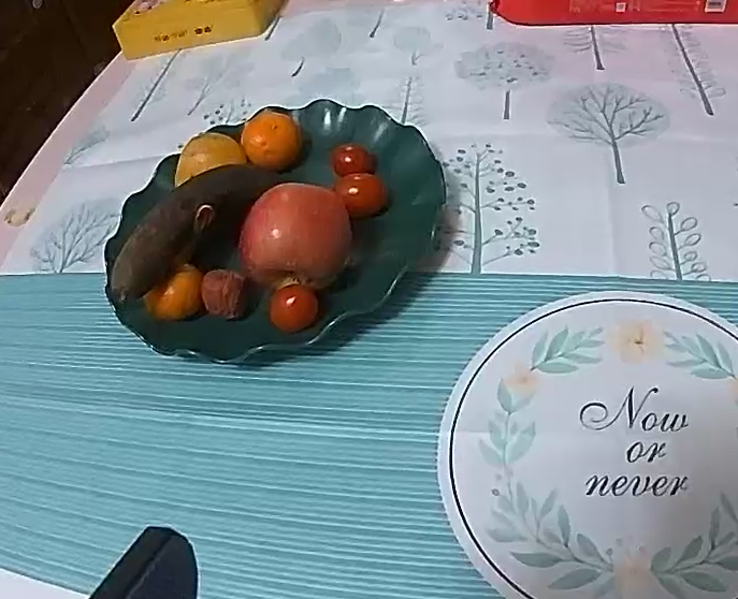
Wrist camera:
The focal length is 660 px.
| larger camera distance the spot at column 159, row 302 or the spot at column 683, row 554 | The spot at column 159, row 302. |
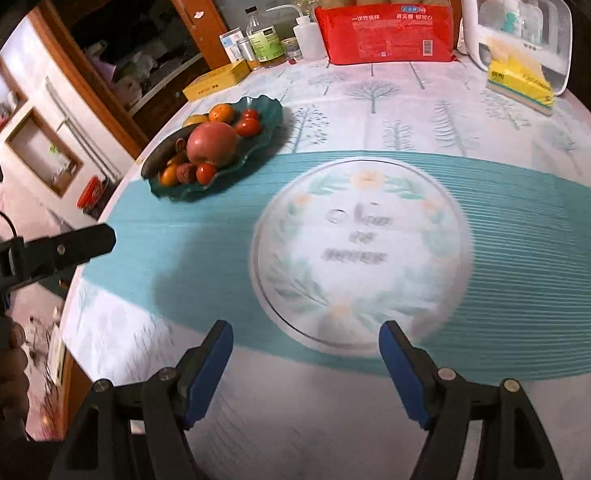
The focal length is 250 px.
| larger camera distance the spot at column 299, row 62 or the spot at column 375, row 73 | The spot at column 299, row 62. |
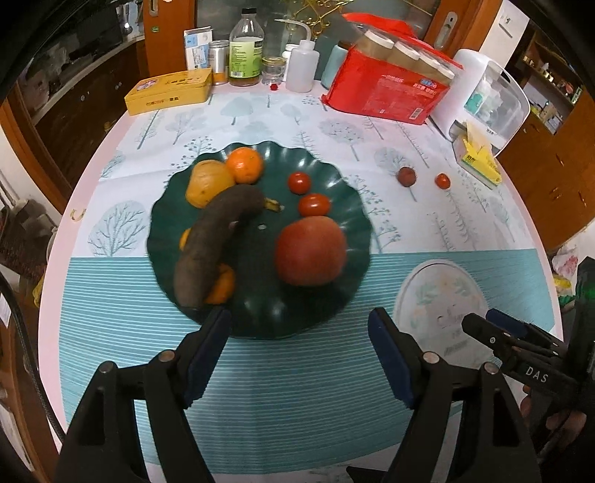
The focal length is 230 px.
| larger camera distance the spot at column 482, row 296 or the spot at column 201, row 206 | The spot at column 482, row 296. |
